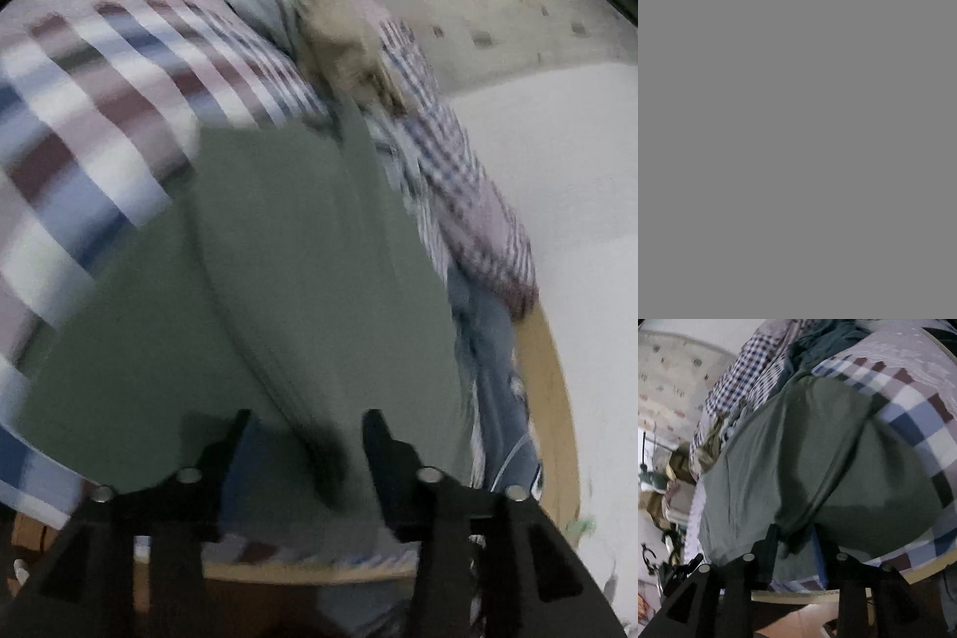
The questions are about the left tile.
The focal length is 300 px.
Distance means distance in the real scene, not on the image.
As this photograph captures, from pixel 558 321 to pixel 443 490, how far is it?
1573 millimetres

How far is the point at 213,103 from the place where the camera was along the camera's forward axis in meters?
0.14

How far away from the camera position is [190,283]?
11.3 centimetres

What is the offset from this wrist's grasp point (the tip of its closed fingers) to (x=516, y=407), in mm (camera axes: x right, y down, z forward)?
(618, 216, 634)

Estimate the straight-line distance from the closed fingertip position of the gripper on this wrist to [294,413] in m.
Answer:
0.008

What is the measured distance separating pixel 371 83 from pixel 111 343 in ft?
1.61

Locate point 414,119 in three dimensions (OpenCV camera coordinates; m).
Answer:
(0.282, -0.585, 0.710)

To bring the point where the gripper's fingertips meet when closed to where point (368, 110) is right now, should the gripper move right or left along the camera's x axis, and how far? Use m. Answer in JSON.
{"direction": "right", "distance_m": 0.086}

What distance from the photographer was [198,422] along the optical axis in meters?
0.10

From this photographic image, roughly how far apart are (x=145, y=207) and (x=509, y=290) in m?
1.33

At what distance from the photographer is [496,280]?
3.510 feet

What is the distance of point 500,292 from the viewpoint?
44.00 inches

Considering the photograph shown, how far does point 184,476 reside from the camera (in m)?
0.07

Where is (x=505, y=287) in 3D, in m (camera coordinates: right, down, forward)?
(0.777, -0.144, 1.085)

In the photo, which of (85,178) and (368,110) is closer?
(85,178)

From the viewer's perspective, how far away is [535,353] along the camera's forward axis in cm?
109.7

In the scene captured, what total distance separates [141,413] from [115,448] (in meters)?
0.02

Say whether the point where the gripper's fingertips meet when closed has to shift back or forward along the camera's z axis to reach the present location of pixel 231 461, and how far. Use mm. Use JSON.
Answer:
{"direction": "back", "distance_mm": 52}

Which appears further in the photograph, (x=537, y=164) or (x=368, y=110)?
(x=537, y=164)

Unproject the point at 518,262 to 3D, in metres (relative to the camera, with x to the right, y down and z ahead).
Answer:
(0.798, -0.240, 1.007)

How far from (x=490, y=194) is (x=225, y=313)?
44.56 inches

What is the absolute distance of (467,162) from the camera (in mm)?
821

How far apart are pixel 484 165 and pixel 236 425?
1529 millimetres

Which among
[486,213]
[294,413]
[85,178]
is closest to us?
[85,178]

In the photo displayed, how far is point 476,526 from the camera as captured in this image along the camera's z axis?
0.06 m

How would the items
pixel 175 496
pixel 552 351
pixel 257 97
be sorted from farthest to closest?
pixel 552 351
pixel 257 97
pixel 175 496

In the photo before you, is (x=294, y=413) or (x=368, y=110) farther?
(x=368, y=110)
